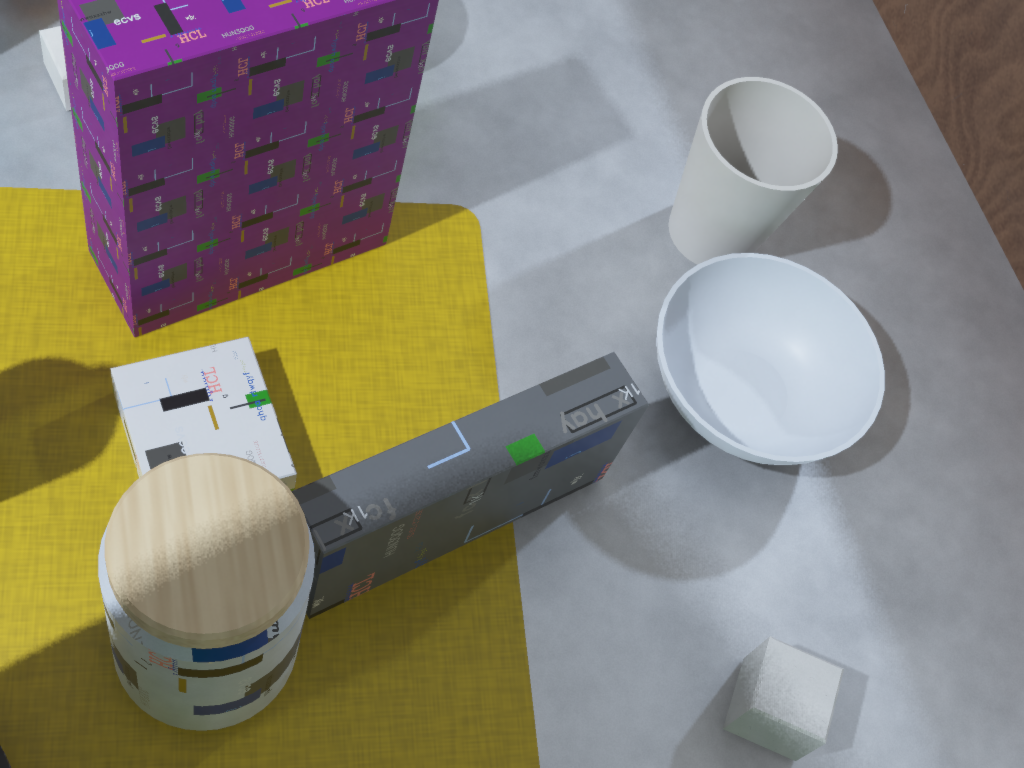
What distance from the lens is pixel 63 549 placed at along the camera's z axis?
0.660 meters

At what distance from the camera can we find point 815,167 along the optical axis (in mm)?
778

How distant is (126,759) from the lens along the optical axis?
61.9 centimetres

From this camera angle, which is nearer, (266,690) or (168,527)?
(168,527)

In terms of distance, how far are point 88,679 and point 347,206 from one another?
28.0 centimetres

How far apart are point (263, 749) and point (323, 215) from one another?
28.1 cm

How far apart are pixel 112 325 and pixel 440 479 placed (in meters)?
0.227

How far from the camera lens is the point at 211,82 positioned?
57.7cm

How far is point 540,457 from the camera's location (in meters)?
0.641

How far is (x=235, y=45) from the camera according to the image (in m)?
0.565

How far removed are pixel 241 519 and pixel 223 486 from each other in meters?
0.017

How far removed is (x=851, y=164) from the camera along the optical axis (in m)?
0.897

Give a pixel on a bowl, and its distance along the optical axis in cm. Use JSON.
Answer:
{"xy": [769, 359], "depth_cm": 80.0}

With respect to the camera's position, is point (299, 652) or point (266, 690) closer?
point (266, 690)

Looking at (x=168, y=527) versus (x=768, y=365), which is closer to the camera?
(x=168, y=527)

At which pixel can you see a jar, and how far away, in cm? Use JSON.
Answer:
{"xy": [205, 589], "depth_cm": 52.6}

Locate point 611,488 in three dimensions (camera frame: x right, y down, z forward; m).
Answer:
(0.056, 0.059, 0.741)

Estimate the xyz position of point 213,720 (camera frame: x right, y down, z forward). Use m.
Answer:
(-0.138, 0.156, 0.613)

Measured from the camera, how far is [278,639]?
0.550 meters
